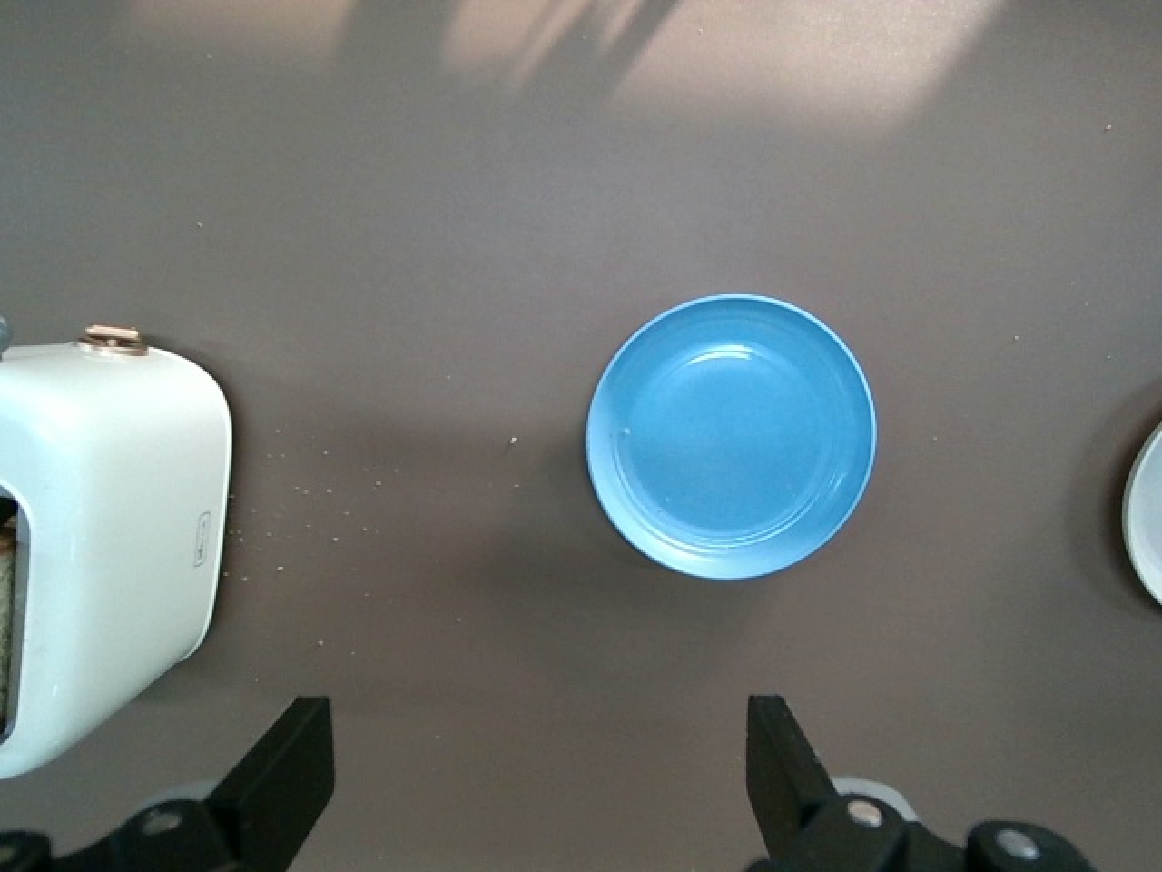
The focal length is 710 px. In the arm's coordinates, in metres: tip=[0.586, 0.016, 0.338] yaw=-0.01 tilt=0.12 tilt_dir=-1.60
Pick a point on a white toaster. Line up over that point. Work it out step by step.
White toaster: at (115, 427)
Spot straight below the gripper: (573, 432)
Error right in the picture ≈ -0.237 m
Error up in the picture ≈ 0.034 m
Picture right, in the arm's axes = (cos(yaw), sin(yaw)) = (cos(-0.01), sin(-0.01)) = (1.000, -0.010)
Picture up, in the arm's axes = (-sin(yaw), cos(yaw)) = (0.010, 1.000)
Move = error right * picture right + error up * picture up = -0.237 * (1.000, -0.010) + 0.034 * (0.010, 1.000) = (-0.237, 0.036) m
New position = tip + move = (0.586, 0.016) + (-0.237, 0.036) = (0.349, 0.052) m
Length of the move = sqrt((-0.237)^2 + 0.036^2) = 0.240 m
Lined up before the move (within 0.02 m)? 0.240 >= 0.02, so no
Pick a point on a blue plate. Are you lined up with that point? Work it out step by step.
Blue plate: at (732, 431)
Spot straight below the gripper: (573, 432)
Error right in the picture ≈ 0.112 m
Error up in the picture ≈ 0.000 m
Picture right, in the arm's axes = (cos(yaw), sin(yaw)) = (cos(-0.01), sin(-0.01)) = (1.000, -0.010)
Picture up, in the arm's axes = (-sin(yaw), cos(yaw)) = (0.010, 1.000)
Move = error right * picture right + error up * picture up = 0.112 * (1.000, -0.010) + 0.000 * (0.010, 1.000) = (0.112, -0.001) m
New position = tip + move = (0.586, 0.016) + (0.112, -0.001) = (0.698, 0.015) m
Length of the move = sqrt(0.112^2 + (-0.001)^2) = 0.112 m
Lined up (within 0.02 m)? 0.112 >= 0.02, so no
